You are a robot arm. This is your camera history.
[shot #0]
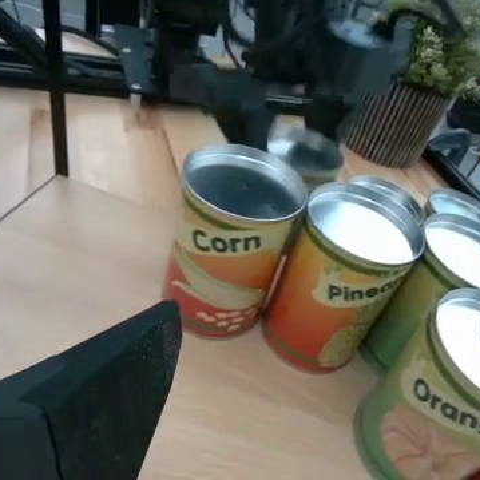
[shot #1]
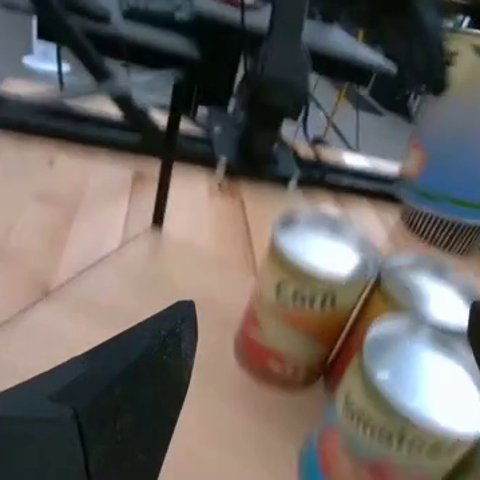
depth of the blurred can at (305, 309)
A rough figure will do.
roughly 245 mm

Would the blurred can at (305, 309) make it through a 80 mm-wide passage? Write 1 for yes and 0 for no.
1

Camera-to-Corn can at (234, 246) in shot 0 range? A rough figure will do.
roughly 219 mm

